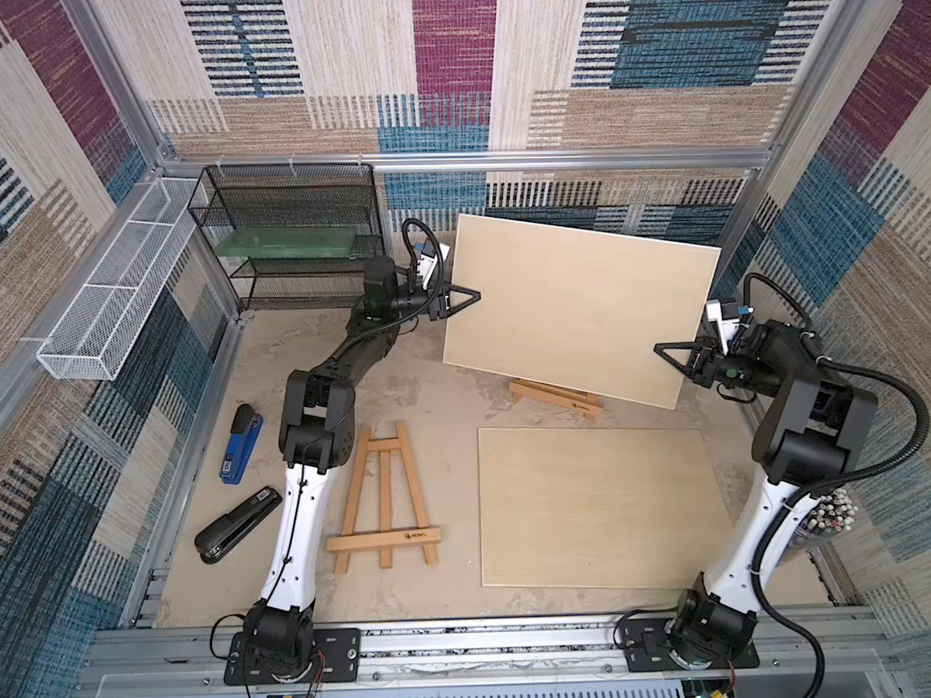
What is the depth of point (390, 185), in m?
1.026
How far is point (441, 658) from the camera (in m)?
0.758
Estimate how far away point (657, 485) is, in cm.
92.5
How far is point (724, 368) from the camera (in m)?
0.823
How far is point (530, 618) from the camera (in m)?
0.812
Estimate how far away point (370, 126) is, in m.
0.921
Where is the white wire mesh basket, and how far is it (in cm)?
(97, 324), 73.2 cm
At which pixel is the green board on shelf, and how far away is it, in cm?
(246, 241), 100.7 cm
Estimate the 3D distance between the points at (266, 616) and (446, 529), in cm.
32.4
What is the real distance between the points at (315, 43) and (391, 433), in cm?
70.6
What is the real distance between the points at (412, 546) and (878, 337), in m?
0.818
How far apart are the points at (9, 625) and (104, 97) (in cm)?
80.2
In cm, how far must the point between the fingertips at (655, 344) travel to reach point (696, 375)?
8.8
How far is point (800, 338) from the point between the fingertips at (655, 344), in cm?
21.8
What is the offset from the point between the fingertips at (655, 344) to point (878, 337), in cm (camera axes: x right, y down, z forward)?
29.0, -1.0, -12.9
